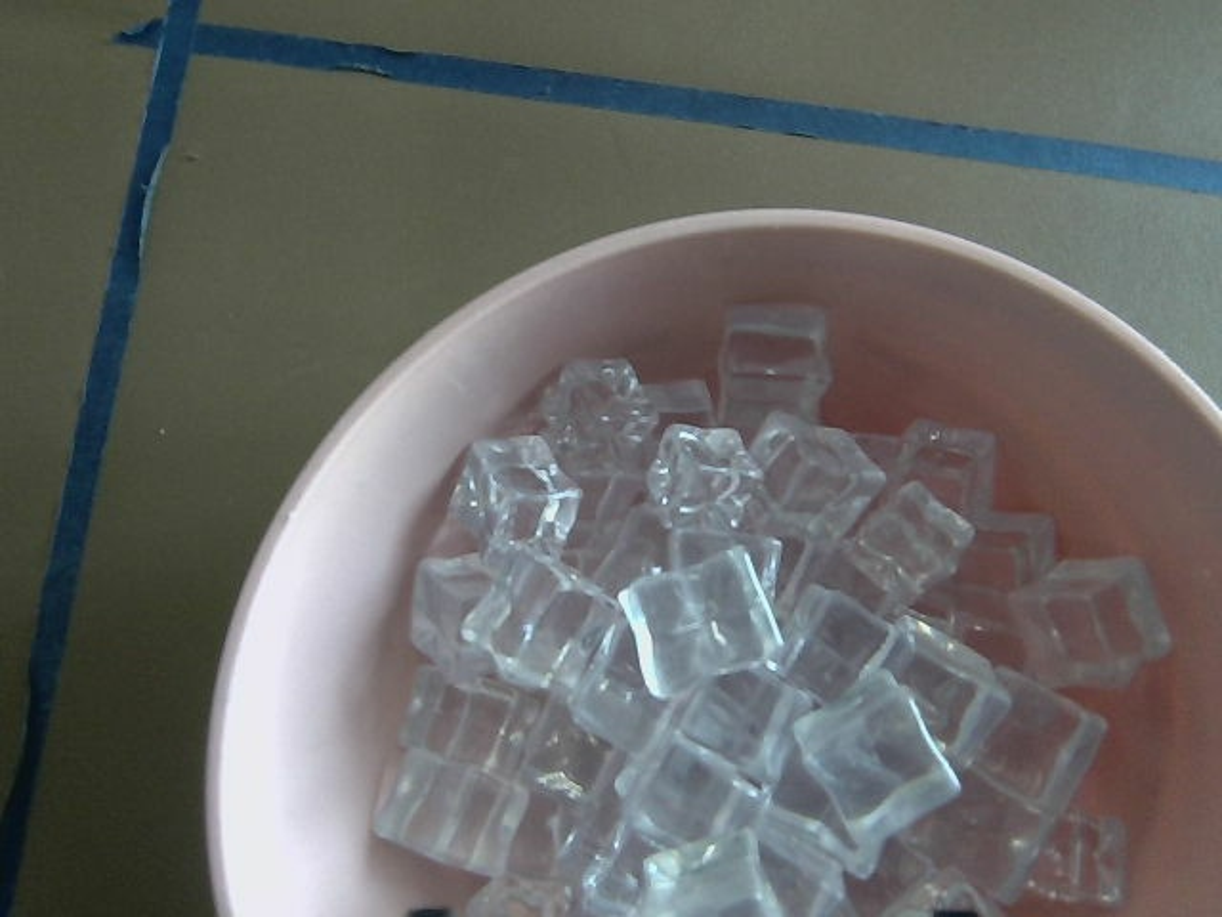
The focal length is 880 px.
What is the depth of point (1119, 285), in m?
0.259
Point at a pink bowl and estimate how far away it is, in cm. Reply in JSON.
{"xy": [951, 333], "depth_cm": 18.3}
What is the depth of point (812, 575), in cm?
19.6
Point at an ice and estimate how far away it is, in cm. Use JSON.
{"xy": [1093, 625], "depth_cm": 19.3}
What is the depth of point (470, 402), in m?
0.186
